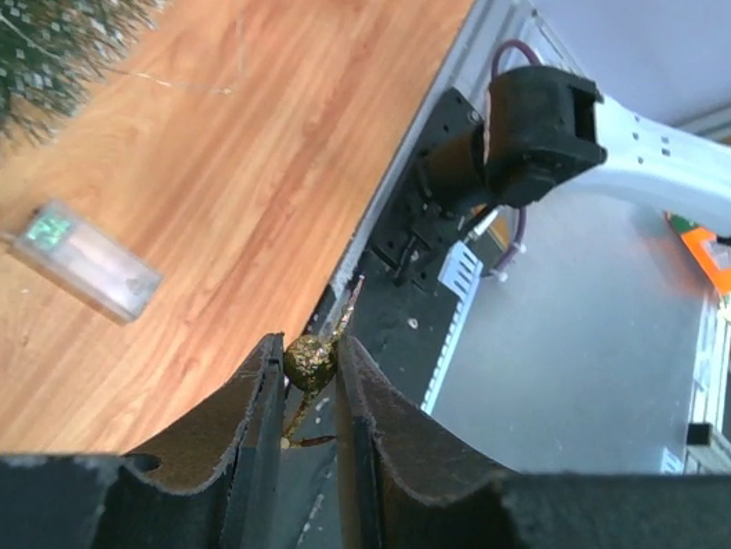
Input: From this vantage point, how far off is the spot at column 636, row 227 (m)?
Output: 0.756 meters.
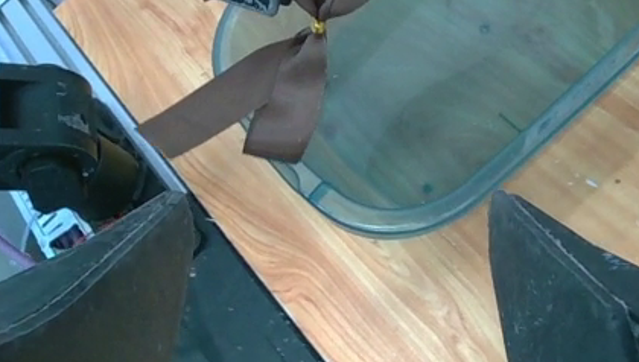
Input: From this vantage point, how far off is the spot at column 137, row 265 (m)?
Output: 0.115 meters.
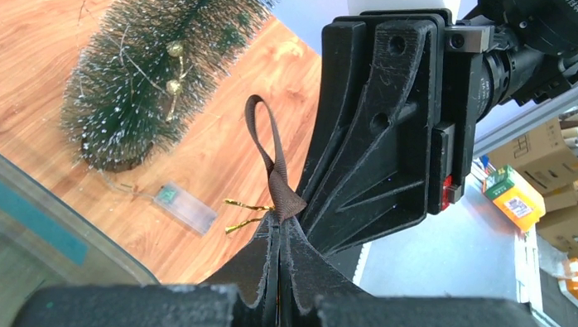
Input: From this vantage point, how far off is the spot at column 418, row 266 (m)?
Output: 0.631 meters.
